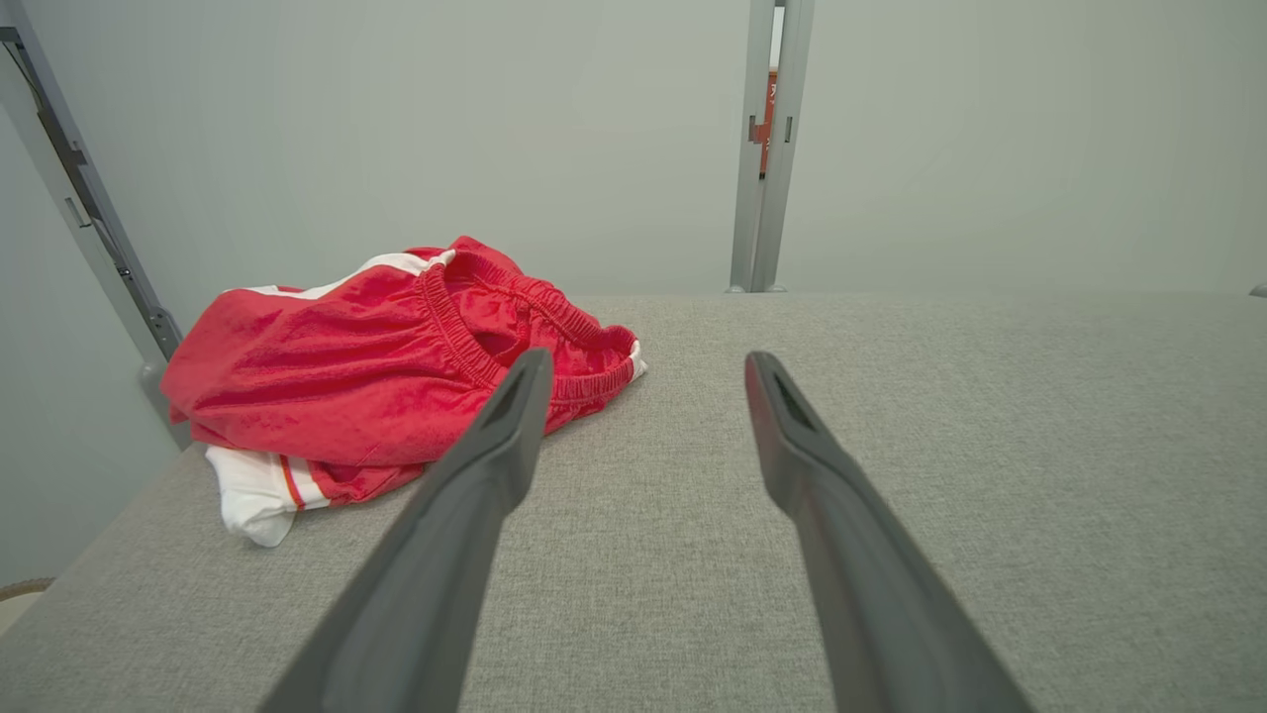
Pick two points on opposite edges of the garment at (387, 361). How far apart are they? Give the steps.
Real size ≈ 23.1 cm
Opposite edges: (198, 441), (559, 290)
Size in pixels = √((559 - 198)² + (441 - 290)²) = 391 px
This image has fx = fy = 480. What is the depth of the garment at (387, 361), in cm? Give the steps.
Distance = focal length · real size / size in pixels = 480 · 23.1 / 391 = 28.4 cm
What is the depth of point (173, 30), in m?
0.607
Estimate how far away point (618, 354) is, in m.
0.335
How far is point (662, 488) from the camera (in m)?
0.255
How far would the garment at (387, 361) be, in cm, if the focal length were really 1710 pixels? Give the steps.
Distance = focal length · real size / size in pixels = 1710 · 23.1 / 391 = 101.0 cm
